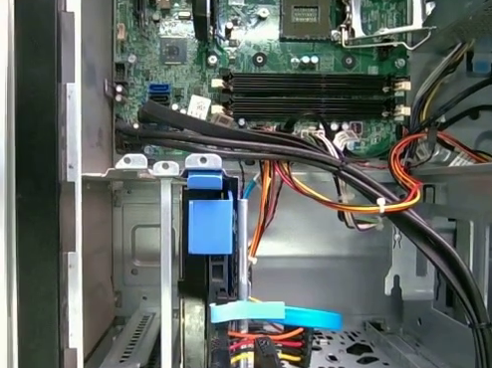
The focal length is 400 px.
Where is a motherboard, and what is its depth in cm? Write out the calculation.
Pixel: (229, 39)
Edge pixels: (115, 56), (406, 56)
Size in pixels = 406 - 115 = 291 px
Actual size ~ 24.4 cm
Depth = focal length * actual size / size in pixels = 400 * 24.4 / 291 = 33.5 cm
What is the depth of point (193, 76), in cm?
32.6
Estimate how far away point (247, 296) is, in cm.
20.3
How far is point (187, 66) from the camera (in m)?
0.326
